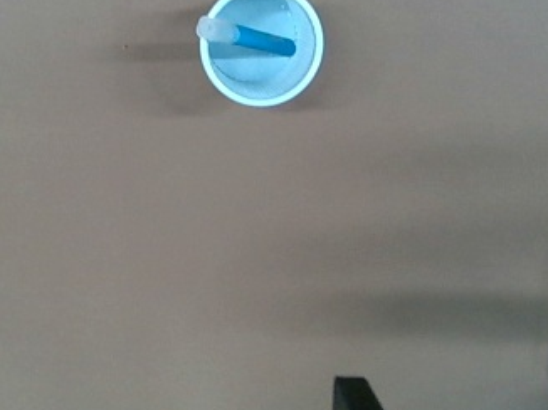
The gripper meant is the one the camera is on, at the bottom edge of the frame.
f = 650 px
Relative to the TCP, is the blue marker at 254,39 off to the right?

Yes.

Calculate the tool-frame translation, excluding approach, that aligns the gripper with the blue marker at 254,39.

Right 6.5 centimetres / up 11.0 centimetres.

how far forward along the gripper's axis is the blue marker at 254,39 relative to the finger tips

Roughly 36.6 centimetres.

